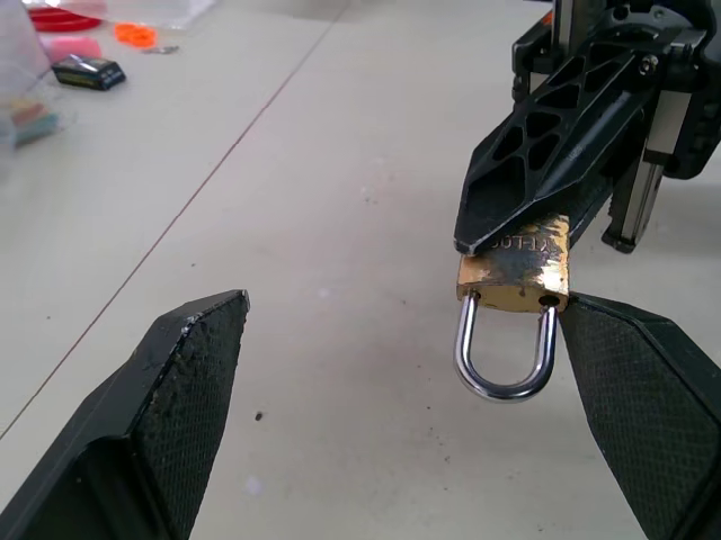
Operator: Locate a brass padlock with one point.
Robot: column 513, row 271
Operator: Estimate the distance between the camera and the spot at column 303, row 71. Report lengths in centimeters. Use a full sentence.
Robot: The estimated depth of the spot at column 303, row 71 from the camera is 40.2 centimetres.
